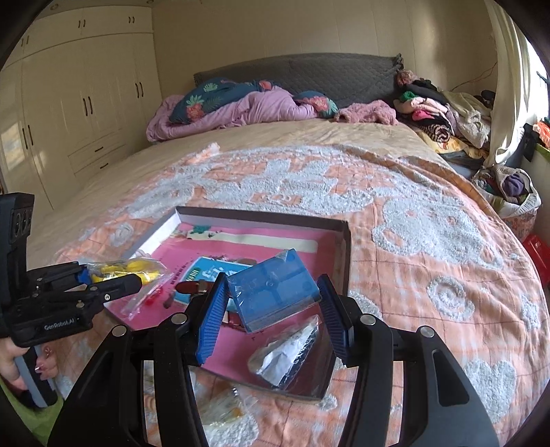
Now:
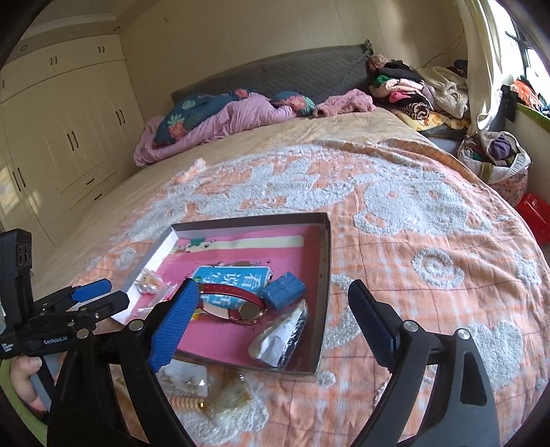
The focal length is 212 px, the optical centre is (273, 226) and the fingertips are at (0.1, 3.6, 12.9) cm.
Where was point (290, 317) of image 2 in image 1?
[300, 333]
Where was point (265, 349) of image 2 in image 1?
[267, 364]
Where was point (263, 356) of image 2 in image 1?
[264, 373]
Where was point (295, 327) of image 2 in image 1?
[304, 345]
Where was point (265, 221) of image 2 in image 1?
[278, 219]
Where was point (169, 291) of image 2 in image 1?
[164, 279]
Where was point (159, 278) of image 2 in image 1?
[155, 263]
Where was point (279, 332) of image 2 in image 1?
[286, 348]
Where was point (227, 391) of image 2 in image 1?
[216, 403]
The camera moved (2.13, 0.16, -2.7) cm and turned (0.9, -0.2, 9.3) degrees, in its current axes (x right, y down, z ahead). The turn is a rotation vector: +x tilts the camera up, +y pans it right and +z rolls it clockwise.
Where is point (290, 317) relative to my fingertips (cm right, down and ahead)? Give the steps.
In image 1: (300, 333)
Lens distortion: too large to triangulate
Estimated depth ≈ 18.4 cm
Right of the camera ≈ 1.6 cm
Down from the camera ≈ 8.5 cm
Offset = (right, down, depth) − fingertips = (1.6, 8.5, 18.4) − (0.1, 3.6, 12.9) = (1.5, 4.9, 5.5) cm
Is that point where the fingertips would close? no
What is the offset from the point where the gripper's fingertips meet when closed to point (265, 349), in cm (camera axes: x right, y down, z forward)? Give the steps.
In image 1: (267, 364)
Lens distortion: too large to triangulate
Estimated depth ≈ 16.9 cm
Right of the camera ≈ -0.7 cm
Down from the camera ≈ 11.2 cm
Offset = (right, down, depth) − fingertips = (-0.7, 11.2, 16.9) − (0.1, 3.6, 12.9) = (-0.8, 7.6, 4.0) cm
Is that point where the fingertips would close? no
